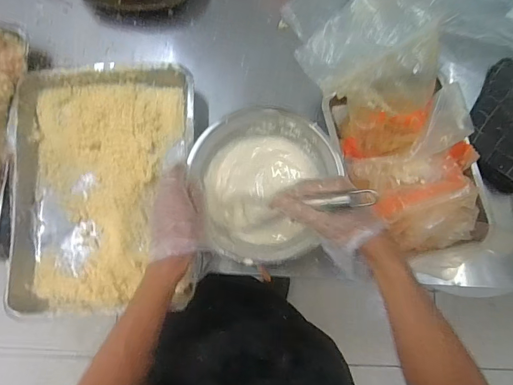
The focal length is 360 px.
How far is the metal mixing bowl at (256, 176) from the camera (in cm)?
56.7
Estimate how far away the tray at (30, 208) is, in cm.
57.5
